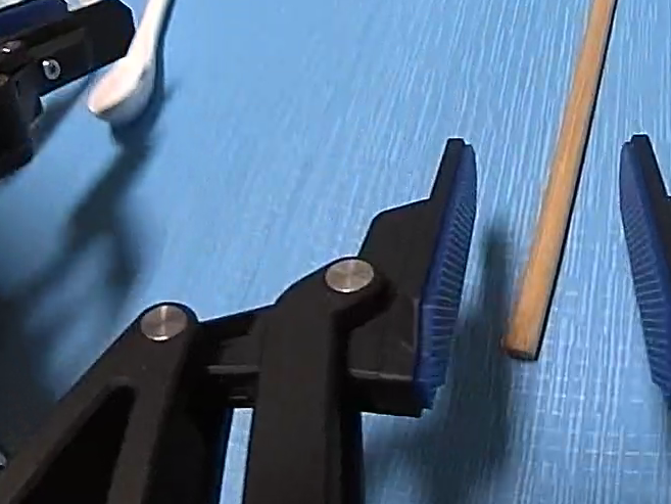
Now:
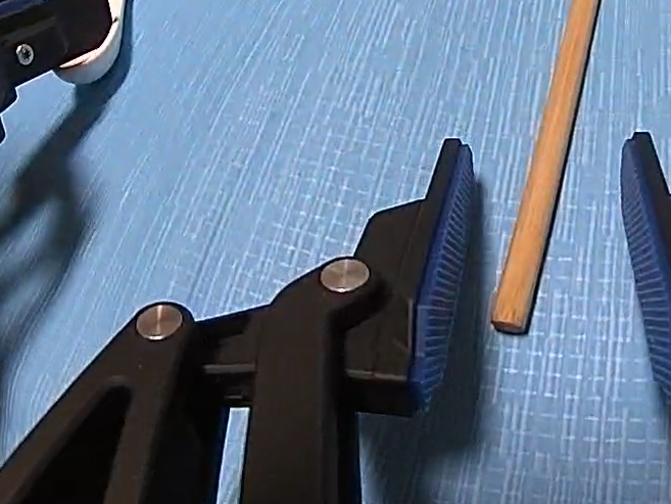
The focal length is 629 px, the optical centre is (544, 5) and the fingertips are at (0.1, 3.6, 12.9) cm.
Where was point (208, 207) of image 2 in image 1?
[248, 248]
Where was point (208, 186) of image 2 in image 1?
[248, 229]
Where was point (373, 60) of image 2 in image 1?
[396, 113]
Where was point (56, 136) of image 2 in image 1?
[103, 183]
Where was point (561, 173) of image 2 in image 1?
[567, 219]
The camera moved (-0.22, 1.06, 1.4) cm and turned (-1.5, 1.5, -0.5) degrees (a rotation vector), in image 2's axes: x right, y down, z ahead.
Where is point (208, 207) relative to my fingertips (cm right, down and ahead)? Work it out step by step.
Same point in image 1: (248, 248)
Lens distortion: too large to triangulate
Estimated depth ~ 12.3 cm
Right of the camera ~ -7.6 cm
Down from the camera ~ 4.6 cm
From the fingertips = (right, down, depth) - fingertips = (-7.6, 4.6, 12.3) - (0.1, 3.6, 12.9) = (-7.7, 1.0, -0.6) cm
Is that point where the fingertips would close? no
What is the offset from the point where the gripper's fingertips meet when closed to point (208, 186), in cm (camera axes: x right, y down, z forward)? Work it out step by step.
Same point in image 1: (248, 229)
Lens distortion: too large to triangulate
Estimated depth ~ 12.7 cm
Right of the camera ~ -7.8 cm
Down from the camera ~ 4.2 cm
From the fingertips = (right, down, depth) - fingertips = (-7.8, 4.2, 12.7) - (0.1, 3.6, 12.9) = (-7.9, 0.6, -0.2) cm
Is that point where the fingertips would close? no
